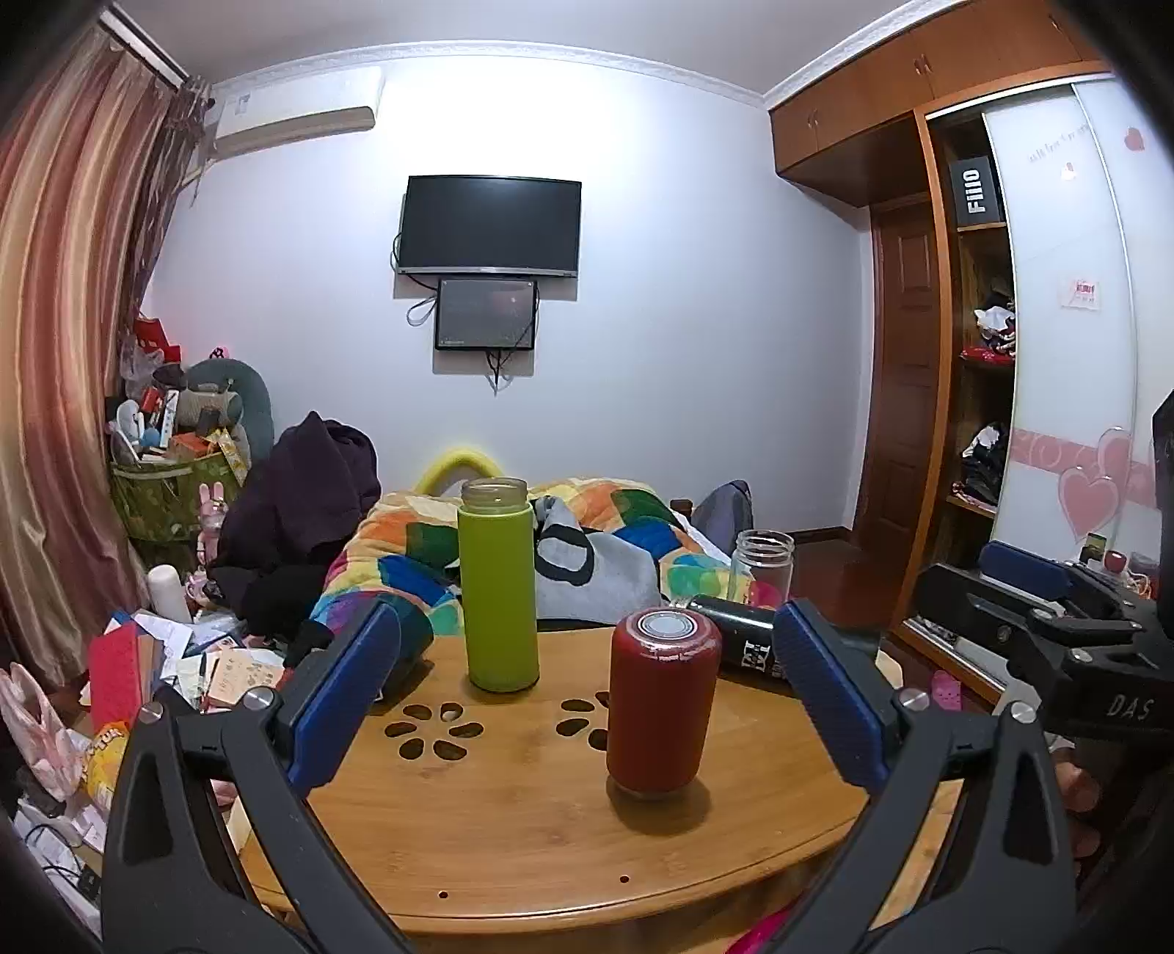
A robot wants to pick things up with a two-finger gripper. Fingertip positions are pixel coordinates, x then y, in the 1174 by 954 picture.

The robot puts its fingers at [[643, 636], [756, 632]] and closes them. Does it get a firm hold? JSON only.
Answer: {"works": false, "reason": "misses"}

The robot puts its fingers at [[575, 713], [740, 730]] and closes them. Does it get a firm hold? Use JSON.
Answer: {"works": false, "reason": "misses"}

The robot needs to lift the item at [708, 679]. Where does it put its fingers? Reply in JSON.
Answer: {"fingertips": [[593, 666], [735, 678]]}

